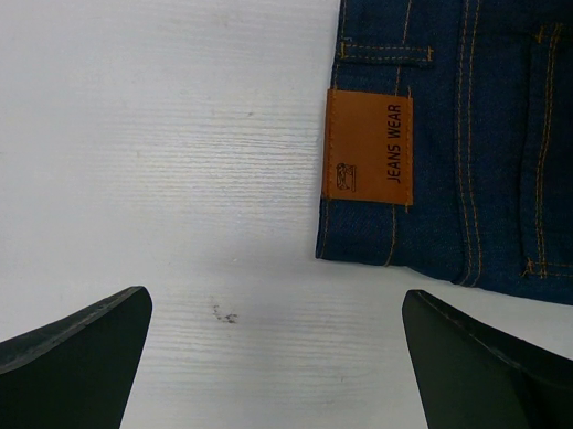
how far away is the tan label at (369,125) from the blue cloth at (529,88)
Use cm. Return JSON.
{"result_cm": 10.6}
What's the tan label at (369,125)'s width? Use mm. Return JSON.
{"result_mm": 53}
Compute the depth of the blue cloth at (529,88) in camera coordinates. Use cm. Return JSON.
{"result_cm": 26.6}
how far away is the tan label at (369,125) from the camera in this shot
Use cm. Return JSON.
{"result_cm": 25.4}
